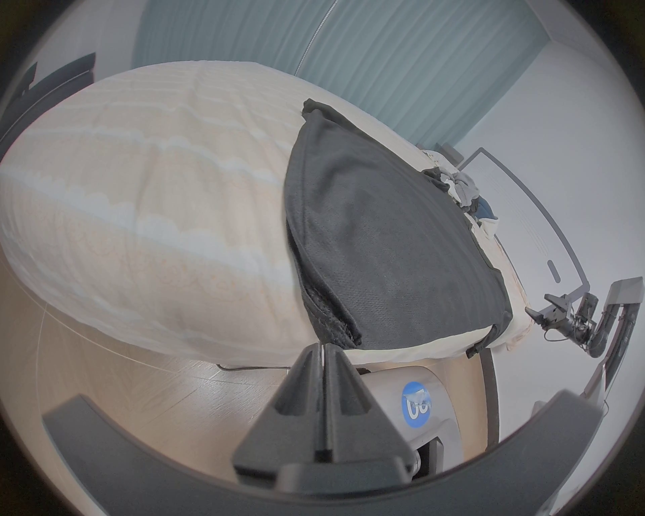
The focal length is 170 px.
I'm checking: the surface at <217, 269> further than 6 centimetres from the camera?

Yes

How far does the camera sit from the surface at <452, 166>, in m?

1.104 metres from the camera.

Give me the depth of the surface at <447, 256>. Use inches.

Estimated at 8.6 inches.

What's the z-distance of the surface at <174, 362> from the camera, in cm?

The depth is 30.9 centimetres.

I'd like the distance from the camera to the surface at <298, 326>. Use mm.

Roughly 105 millimetres from the viewpoint.

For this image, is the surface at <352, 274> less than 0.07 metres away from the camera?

No

